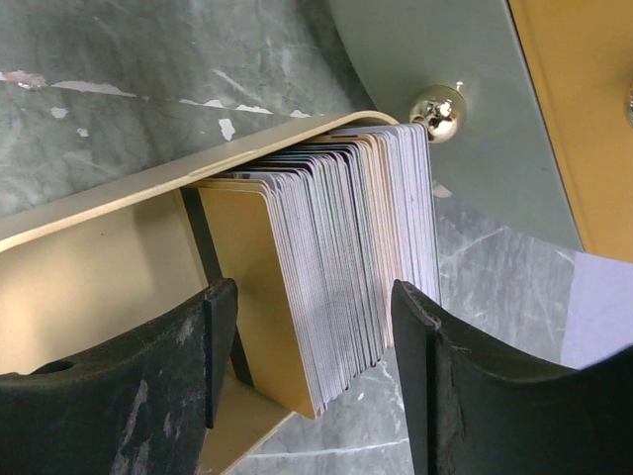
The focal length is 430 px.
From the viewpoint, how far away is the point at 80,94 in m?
0.14

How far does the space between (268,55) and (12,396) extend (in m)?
0.17

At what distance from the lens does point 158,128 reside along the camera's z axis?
160 millimetres

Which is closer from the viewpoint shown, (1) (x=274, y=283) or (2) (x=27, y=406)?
(2) (x=27, y=406)

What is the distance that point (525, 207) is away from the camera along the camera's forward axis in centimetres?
20.7

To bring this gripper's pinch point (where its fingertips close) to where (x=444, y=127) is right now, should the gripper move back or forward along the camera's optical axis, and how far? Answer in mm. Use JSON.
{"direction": "forward", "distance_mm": 22}

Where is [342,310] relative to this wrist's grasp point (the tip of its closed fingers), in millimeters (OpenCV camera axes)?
(11, 8, 3)

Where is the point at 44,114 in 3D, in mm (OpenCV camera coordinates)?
(-85, -39, 136)

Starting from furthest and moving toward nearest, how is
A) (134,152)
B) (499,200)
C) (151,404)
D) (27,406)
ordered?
1. (499,200)
2. (134,152)
3. (151,404)
4. (27,406)

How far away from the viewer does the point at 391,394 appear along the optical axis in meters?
0.28

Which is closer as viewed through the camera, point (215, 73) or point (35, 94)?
point (35, 94)

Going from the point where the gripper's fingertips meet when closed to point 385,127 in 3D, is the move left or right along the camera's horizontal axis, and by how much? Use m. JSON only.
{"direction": "right", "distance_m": 0.027}

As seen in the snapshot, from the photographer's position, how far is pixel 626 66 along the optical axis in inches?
4.86

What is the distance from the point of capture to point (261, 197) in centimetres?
12.5

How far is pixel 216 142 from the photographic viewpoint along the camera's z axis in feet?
0.57

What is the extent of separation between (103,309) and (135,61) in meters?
0.09

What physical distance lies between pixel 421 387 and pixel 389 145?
0.292 ft

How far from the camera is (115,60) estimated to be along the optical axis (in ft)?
0.48

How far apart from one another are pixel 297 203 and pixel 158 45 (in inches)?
3.20

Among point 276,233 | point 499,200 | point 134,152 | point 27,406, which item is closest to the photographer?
point 27,406

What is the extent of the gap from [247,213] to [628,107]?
0.384 ft

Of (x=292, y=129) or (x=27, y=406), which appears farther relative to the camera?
(x=292, y=129)

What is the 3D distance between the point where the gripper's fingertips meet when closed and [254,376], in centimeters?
4.9

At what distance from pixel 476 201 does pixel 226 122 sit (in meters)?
0.14

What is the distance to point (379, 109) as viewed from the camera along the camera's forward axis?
8.22 inches

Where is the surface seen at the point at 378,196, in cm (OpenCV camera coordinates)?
(2.3, -1.5, 15.6)

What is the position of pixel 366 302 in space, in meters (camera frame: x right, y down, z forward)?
(0.019, 0.024, 0.161)
